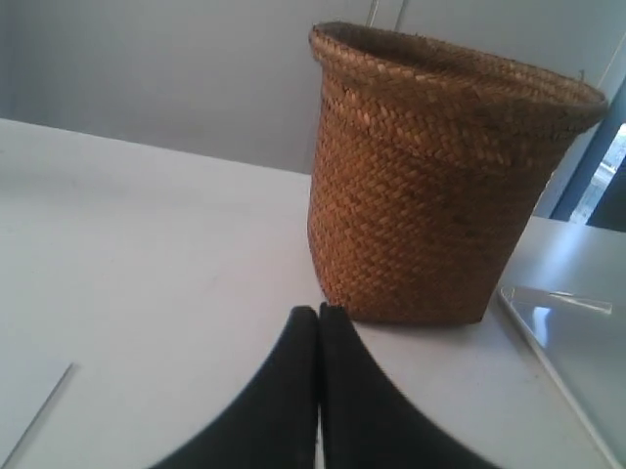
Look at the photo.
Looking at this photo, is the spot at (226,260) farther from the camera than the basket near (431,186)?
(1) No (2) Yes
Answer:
(2) Yes
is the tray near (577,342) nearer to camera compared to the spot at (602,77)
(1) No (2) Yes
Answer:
(2) Yes
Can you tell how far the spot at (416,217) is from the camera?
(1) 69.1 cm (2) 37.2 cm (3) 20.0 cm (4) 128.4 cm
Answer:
(2) 37.2 cm
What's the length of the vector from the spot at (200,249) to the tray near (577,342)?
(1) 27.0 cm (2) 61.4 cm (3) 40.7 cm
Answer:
(3) 40.7 cm
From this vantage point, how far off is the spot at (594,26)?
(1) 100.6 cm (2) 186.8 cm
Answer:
(1) 100.6 cm
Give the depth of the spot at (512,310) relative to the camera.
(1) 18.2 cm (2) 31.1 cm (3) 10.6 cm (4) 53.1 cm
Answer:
(4) 53.1 cm
